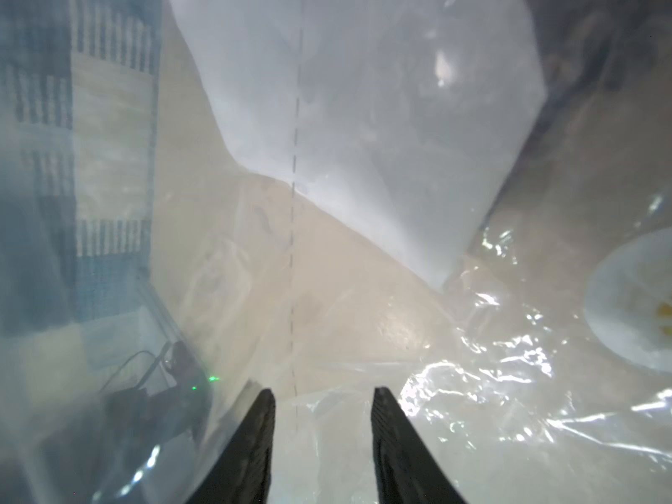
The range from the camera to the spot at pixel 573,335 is 0.147 m.
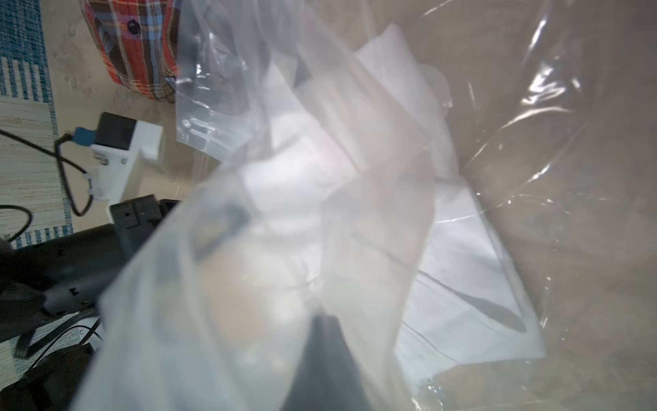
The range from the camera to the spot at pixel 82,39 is 0.391 m.
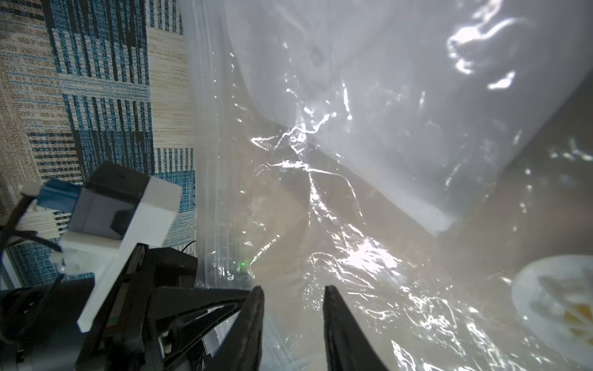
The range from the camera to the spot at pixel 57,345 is 0.128 m.
